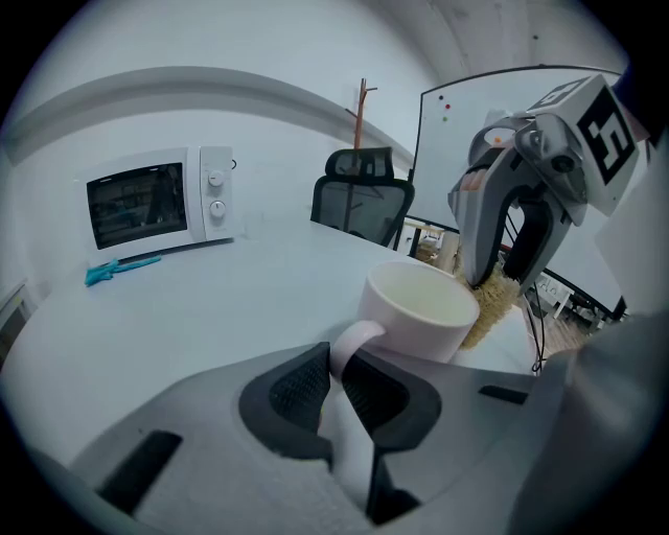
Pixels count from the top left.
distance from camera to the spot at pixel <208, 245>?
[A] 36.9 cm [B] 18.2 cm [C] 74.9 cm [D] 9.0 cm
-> A
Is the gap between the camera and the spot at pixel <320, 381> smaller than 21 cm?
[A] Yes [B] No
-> A
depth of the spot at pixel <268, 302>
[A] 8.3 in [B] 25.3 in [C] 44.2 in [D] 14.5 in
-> A
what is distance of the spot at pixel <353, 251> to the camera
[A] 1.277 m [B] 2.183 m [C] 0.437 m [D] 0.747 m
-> C
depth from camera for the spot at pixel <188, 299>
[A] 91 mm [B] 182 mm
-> B
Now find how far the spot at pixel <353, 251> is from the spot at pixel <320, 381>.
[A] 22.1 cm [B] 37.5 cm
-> B
